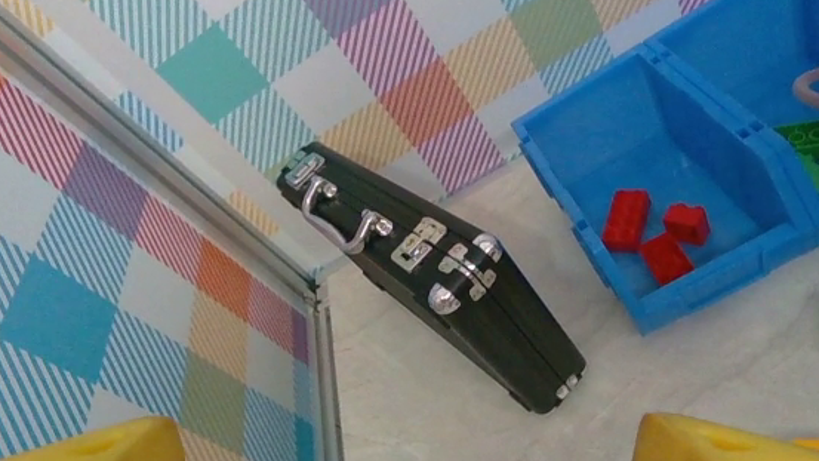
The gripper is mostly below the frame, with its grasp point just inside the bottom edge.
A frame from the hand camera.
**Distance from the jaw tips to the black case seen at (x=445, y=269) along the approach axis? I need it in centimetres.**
Roughly 27.2cm.

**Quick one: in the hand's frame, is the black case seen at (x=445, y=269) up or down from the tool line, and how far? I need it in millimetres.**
126mm down.

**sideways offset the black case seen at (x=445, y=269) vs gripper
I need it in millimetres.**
29mm to the right.

